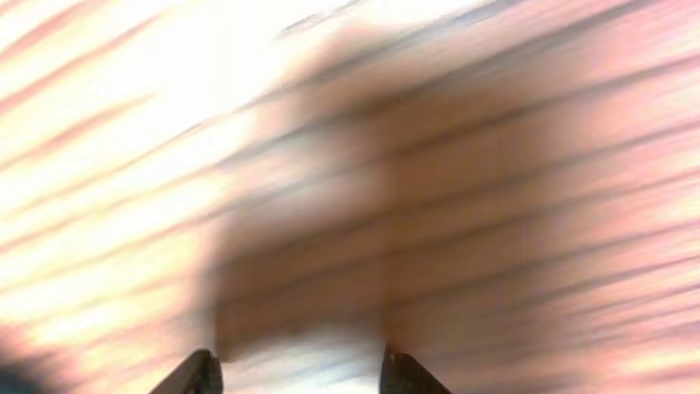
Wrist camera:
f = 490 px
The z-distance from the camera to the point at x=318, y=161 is 9 centimeters.
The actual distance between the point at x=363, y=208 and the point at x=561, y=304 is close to 4 centimeters.
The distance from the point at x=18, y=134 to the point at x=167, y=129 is 3 centimeters.
